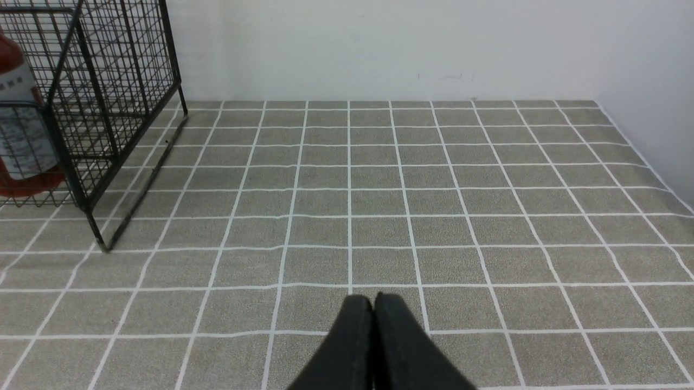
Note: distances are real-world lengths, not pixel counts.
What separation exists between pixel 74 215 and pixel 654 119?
23.31 inches

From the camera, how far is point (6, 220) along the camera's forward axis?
397mm

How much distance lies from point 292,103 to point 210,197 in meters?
0.191

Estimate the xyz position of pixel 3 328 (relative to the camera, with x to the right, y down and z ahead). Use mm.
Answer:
(-219, 82, 312)

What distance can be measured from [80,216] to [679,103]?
1.941 feet

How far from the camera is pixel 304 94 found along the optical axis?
22.57 inches

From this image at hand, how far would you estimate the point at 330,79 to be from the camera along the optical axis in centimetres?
56.3

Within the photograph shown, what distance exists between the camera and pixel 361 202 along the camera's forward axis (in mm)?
422

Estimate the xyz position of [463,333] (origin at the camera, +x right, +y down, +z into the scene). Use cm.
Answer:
(7.4, 8.6, 31.4)

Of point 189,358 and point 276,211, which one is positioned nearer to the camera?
point 189,358

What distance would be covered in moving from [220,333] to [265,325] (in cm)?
2.9

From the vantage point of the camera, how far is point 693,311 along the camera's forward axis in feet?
1.086

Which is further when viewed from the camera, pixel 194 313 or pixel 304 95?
pixel 304 95

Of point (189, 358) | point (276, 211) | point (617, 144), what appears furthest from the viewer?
point (617, 144)

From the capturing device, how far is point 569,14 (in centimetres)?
52.5

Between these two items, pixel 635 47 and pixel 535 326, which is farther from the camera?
pixel 635 47

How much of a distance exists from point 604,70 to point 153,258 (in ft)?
1.704

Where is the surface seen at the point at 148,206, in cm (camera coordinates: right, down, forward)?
(-16.7, 0.6, 41.4)

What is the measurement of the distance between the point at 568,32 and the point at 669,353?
1.199ft

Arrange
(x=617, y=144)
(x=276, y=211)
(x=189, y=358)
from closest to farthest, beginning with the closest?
(x=189, y=358)
(x=276, y=211)
(x=617, y=144)

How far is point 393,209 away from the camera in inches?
16.31

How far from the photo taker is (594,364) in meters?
0.297

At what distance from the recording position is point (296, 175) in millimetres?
453
